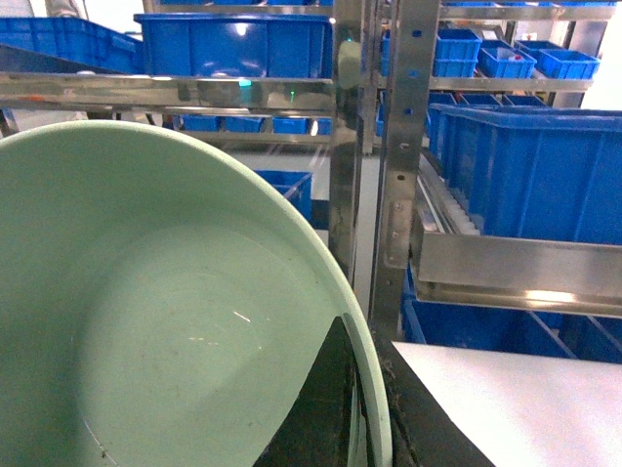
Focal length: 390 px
Locate a white tabletop with one point. If something is missing from the image, reply n/a.
(x=507, y=400)

Locate a blue crate with one point. If something is missing from the image, reply n/a.
(x=526, y=165)

the depth at the shelf at (x=517, y=268)? If something is missing from the image, reply n/a.
The depth is 49.7 cm.

Give a pixel on the green bowl, and its distance along the optical axis in centimeters. If something is missing from the image, reply n/a.
(x=165, y=312), 11.8 cm

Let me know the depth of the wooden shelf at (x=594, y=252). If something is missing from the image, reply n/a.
n/a

